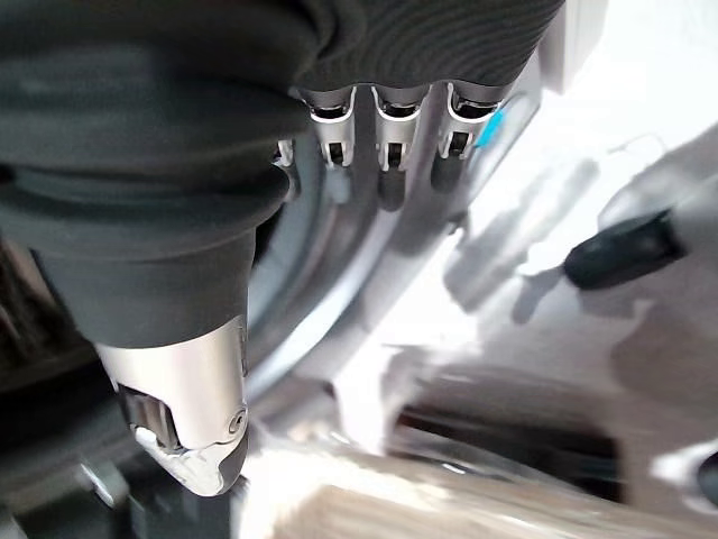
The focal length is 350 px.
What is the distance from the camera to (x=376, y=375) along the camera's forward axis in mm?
637

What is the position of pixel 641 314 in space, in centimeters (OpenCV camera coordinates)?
(39.5, 3.7, 46.8)

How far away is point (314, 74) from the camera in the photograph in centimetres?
8.4

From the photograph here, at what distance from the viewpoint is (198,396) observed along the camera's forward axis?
7.9cm

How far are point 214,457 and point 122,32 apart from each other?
0.088 m

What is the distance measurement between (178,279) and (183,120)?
2.7 cm

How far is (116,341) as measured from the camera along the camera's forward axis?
0.230 feet

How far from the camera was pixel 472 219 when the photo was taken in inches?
20.89

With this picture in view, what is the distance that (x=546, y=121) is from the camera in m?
0.470

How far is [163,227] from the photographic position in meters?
0.055

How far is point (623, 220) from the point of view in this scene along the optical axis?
18.20 inches

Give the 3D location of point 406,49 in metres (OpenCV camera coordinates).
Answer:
(0.014, -0.050, 0.075)

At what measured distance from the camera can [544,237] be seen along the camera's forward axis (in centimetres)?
50.3

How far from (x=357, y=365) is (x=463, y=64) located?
600 mm

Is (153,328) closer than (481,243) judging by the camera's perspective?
Yes

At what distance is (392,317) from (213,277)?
553 millimetres

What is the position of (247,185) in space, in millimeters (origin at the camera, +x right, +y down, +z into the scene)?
(-17, -18, 63)

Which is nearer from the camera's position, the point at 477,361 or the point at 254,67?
the point at 254,67

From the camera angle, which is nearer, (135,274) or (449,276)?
(135,274)
